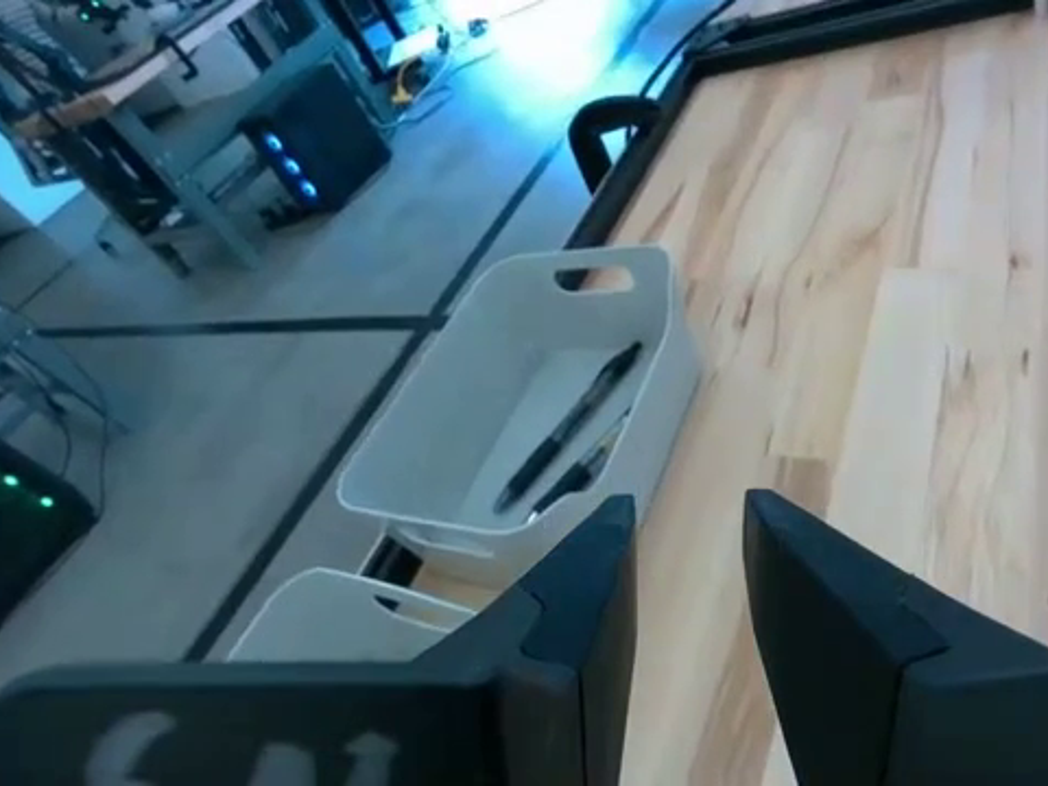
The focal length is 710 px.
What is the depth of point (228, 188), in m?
3.261
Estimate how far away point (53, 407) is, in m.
2.636
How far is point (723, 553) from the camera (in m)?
0.351
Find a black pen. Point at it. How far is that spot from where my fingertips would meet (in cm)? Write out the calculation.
Where the fingertips would meet: pixel (686, 524), depth ≈ 11.0 cm
Black pen: pixel (616, 370), depth ≈ 46.2 cm
Ahead = object depth - fingertip depth = 46.2 - 11.0 = 35.2 cm
Right of the fingertips ≈ -1.3 cm
Down from the fingertips ≈ -3.9 cm
Distance = √(ahead² + right² + down²) = √(35.2² + (-1.3)² + (-3.9)²) = 35.4 cm
